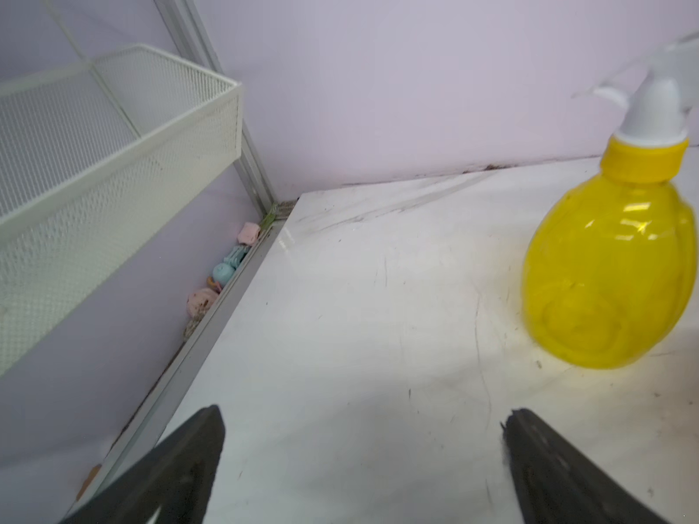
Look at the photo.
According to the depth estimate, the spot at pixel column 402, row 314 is 11 inches from the camera.
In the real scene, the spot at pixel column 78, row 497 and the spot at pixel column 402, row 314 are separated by 13 inches, point to point.
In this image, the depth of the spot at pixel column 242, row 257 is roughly 18 inches.
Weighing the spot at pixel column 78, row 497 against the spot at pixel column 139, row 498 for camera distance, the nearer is the spot at pixel column 139, row 498.
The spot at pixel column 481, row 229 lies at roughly 13 inches from the camera.
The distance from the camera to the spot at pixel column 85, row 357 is 12 inches.
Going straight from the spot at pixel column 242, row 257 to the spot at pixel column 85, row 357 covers 8 inches.
